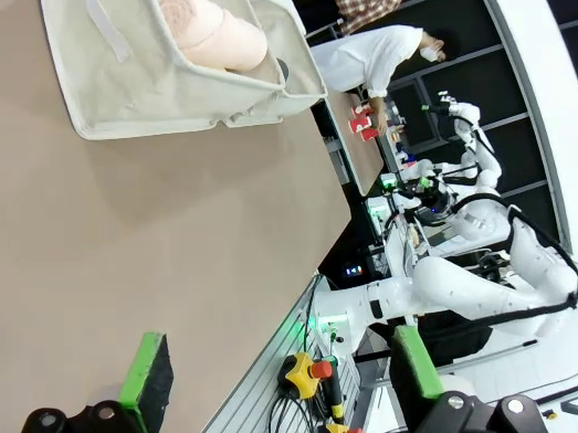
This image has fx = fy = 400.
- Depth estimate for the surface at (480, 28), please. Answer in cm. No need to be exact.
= 383
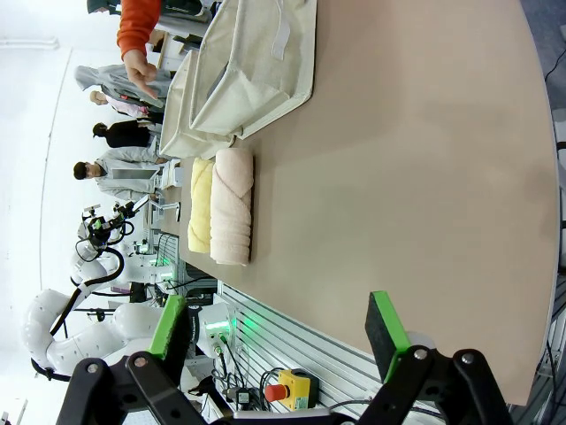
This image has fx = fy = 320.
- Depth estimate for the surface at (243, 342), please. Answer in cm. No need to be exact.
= 97
